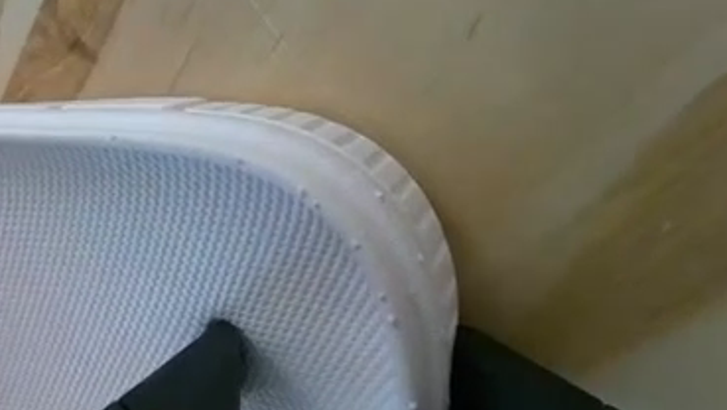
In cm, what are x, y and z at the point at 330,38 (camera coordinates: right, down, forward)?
(-0.5, -2.6, 10.0)

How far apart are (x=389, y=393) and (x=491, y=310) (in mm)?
22

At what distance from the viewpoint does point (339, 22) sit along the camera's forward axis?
0.325 feet

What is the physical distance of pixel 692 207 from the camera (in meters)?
0.091

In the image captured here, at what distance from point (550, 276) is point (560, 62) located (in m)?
0.031

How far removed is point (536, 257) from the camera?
0.099m

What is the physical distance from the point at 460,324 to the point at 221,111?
2.01 inches

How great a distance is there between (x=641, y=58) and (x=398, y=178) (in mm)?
35

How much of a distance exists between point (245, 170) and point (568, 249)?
4.9 centimetres

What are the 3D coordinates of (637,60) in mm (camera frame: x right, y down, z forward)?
(35, -19, 88)

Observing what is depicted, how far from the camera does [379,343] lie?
9.2cm

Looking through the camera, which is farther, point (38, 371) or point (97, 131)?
point (38, 371)

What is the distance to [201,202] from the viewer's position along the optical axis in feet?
0.312

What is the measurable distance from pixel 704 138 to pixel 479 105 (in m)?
0.029

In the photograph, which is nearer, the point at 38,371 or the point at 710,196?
the point at 710,196

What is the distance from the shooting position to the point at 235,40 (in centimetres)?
10.5

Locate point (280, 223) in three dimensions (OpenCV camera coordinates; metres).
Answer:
(-0.012, 0.003, 0.091)

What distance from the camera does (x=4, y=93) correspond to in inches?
4.82

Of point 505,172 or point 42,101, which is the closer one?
point 505,172

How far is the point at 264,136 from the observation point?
0.308 ft

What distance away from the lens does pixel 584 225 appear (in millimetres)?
96
